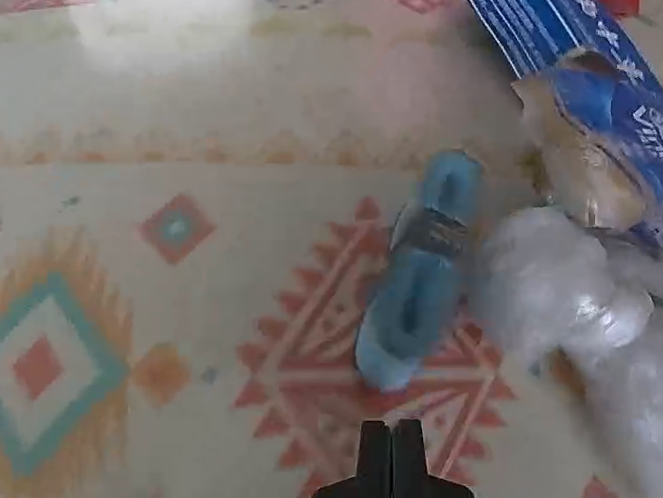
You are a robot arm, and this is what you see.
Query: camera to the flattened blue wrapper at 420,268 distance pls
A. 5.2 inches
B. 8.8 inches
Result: A.
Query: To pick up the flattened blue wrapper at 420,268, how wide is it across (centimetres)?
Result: 2.0 centimetres
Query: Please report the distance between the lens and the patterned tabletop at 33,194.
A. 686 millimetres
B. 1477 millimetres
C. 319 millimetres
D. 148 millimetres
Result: D.
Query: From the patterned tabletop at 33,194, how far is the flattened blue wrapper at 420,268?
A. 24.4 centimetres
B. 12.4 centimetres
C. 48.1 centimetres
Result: B.
